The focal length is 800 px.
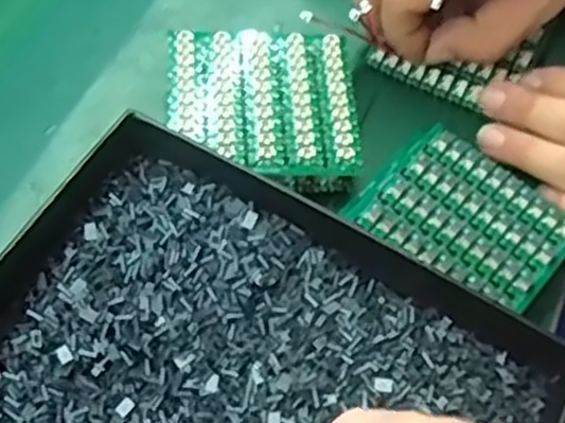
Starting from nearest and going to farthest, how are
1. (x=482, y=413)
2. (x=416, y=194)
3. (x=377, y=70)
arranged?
(x=482, y=413), (x=416, y=194), (x=377, y=70)

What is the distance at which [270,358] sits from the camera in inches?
10.91

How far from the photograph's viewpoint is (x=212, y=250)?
285 mm

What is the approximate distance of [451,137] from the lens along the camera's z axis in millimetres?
382

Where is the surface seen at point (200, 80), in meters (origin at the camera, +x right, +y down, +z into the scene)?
(-0.039, -0.062, 0.378)

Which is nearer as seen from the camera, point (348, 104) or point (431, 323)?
point (431, 323)

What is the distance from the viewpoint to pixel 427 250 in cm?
34.9

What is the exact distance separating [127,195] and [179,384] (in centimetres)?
7.1

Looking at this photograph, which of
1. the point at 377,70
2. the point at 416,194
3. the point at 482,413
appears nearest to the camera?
the point at 482,413

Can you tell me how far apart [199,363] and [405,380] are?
7.1cm

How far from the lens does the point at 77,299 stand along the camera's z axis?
10.77 inches

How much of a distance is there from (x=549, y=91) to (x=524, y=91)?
0.51 inches

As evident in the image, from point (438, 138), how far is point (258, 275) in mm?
140

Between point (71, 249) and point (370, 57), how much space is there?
0.206 m

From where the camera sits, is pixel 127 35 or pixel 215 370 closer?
pixel 215 370

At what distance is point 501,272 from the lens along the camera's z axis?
0.348m

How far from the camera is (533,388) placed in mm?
278

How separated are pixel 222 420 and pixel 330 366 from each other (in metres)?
0.042

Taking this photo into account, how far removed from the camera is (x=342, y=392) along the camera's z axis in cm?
26.8

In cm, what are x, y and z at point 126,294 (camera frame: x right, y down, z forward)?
(-5.4, 2.9, 27.6)

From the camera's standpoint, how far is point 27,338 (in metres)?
0.270

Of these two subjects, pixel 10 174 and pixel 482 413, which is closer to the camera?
pixel 482 413

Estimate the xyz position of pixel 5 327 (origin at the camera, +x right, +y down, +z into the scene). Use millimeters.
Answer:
(-95, 40, 272)
